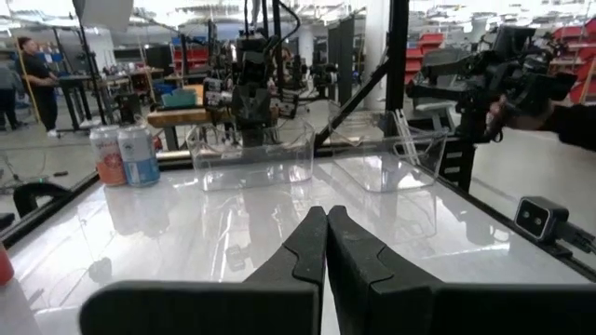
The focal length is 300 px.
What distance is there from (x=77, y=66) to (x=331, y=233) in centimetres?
542.6

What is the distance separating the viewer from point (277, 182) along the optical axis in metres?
0.636

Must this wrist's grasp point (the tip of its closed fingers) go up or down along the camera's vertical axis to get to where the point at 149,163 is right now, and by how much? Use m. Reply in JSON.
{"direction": "up", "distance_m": 0.034}

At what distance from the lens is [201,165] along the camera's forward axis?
0.606 m

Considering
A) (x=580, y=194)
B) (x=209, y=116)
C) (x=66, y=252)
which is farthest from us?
(x=580, y=194)

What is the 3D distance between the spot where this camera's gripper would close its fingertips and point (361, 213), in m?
0.396

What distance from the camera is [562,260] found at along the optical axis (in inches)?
14.04

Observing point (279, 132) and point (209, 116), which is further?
point (209, 116)

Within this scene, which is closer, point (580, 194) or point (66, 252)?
point (66, 252)

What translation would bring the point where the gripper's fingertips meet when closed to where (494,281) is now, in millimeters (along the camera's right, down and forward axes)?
(208, 106, 224)

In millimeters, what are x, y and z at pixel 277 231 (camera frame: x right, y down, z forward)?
(-34, 92, 457)

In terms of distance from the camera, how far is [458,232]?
16.87 inches

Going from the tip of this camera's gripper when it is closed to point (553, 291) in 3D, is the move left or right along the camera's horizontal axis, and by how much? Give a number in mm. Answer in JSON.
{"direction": "right", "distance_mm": 20}

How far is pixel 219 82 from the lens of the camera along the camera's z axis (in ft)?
1.870

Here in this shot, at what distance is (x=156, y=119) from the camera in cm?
182.9

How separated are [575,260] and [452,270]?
0.470ft

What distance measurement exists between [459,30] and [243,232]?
4.515 meters

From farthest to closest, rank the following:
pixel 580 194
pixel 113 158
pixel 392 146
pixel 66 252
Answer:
pixel 580 194
pixel 113 158
pixel 392 146
pixel 66 252

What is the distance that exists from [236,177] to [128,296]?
1.996 feet

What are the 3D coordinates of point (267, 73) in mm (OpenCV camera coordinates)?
(-63, -189, 585)

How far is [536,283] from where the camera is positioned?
329 mm

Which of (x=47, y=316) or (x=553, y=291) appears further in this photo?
(x=47, y=316)

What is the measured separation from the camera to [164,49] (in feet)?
13.985

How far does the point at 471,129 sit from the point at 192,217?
0.708m

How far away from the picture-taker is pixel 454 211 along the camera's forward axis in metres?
0.484

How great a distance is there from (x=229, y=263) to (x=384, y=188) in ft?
1.067

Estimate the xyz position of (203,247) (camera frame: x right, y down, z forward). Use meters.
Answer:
(-0.137, 0.109, 0.428)
